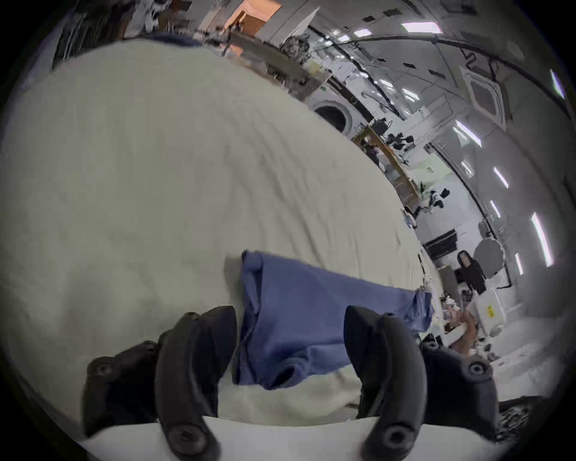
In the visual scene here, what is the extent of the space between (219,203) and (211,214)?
0.68 inches

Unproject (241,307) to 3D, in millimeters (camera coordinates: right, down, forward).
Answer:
(-42, 69, 142)

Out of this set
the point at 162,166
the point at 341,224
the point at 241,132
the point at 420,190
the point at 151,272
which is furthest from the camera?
the point at 420,190

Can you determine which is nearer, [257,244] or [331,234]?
[257,244]

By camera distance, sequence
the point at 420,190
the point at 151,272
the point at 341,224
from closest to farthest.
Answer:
the point at 151,272
the point at 341,224
the point at 420,190

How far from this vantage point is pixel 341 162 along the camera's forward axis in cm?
55.2

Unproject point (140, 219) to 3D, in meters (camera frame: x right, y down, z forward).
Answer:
(-0.127, -0.010, 0.112)

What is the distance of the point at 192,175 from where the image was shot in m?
0.17

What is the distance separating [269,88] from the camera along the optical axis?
559mm

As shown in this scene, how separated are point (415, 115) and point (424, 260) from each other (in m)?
7.35

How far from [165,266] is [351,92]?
1.68 m

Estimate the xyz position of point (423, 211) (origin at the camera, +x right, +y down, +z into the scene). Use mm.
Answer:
(3449, -504, 3451)

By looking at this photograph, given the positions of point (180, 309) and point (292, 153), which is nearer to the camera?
point (180, 309)

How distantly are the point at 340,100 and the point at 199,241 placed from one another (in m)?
1.61

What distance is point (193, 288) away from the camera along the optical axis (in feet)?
0.40

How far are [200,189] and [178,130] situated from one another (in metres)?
0.11

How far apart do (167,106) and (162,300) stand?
272mm

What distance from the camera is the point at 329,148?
1.778 feet

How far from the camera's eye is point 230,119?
0.848 feet

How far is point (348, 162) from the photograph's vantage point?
624 millimetres

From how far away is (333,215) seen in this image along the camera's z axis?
333mm

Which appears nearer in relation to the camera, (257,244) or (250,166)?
(257,244)

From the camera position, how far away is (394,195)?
109.2cm
